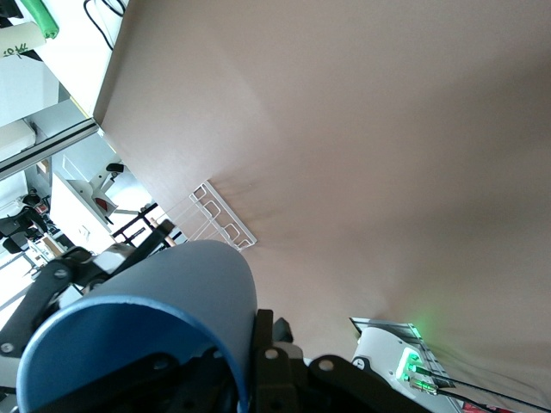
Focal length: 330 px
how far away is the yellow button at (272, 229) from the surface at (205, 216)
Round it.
I can't tell, because I don't see any yellow button.
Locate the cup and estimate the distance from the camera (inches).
(171, 292), 4 in
